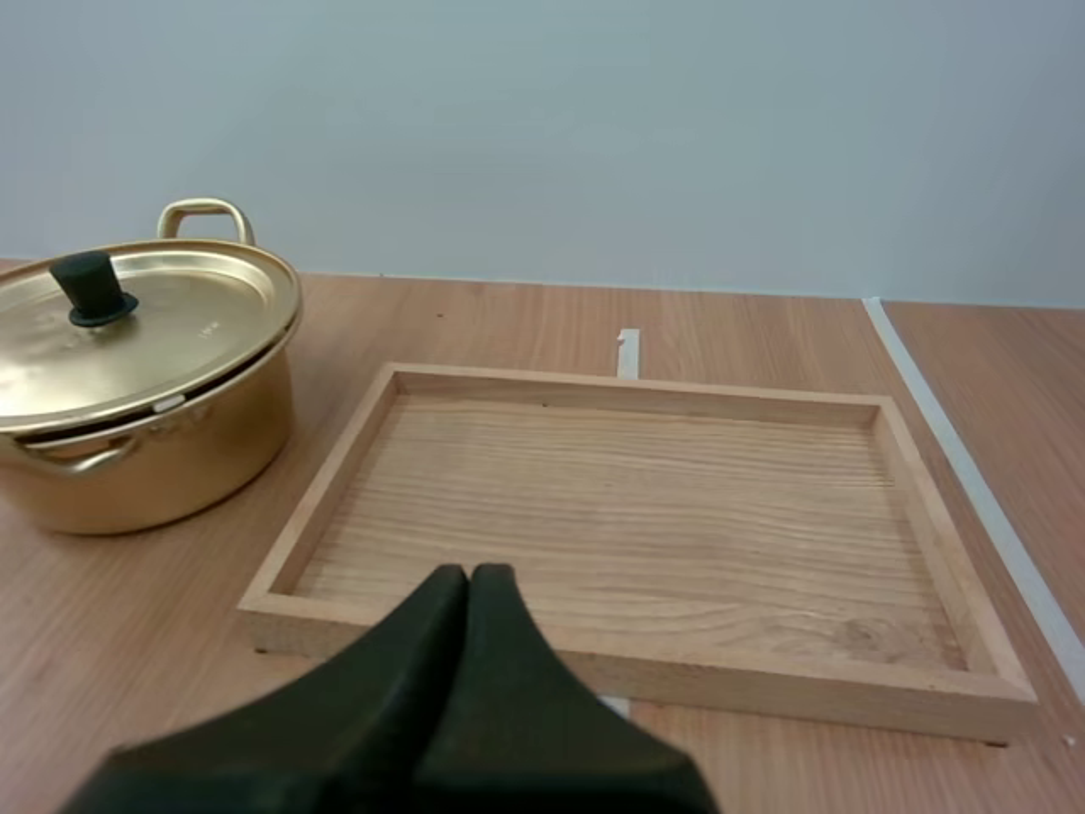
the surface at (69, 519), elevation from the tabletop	1.8 cm.
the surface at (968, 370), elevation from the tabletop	0.0 cm.
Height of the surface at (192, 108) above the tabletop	11.8 cm.
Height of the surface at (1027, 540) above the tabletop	0.0 cm.
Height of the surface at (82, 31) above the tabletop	16.2 cm.
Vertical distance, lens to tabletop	21.5 cm.
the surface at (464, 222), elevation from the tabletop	4.5 cm.
